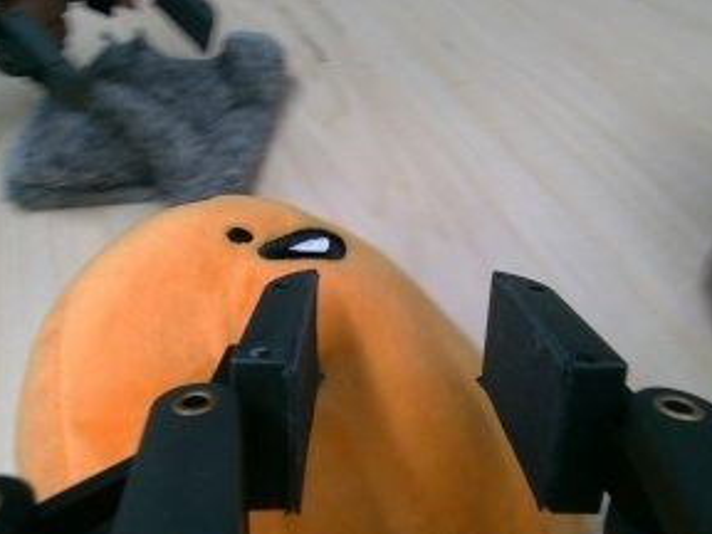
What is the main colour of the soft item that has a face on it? It is orange.
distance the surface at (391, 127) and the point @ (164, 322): approx 9.5 inches
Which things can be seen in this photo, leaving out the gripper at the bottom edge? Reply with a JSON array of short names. ["plush toy", "fuzzy cloth", "second gripper", "wooden tabletop"]
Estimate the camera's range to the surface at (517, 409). Depth: 3.4 inches.
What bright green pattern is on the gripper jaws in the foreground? None; the jaws are plain black.
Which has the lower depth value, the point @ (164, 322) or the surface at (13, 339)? It looks like the point @ (164, 322) is nearer.
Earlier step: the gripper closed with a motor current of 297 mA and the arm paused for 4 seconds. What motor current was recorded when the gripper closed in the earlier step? The recorded motor current was 297 mA.
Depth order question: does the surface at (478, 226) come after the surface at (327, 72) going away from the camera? no
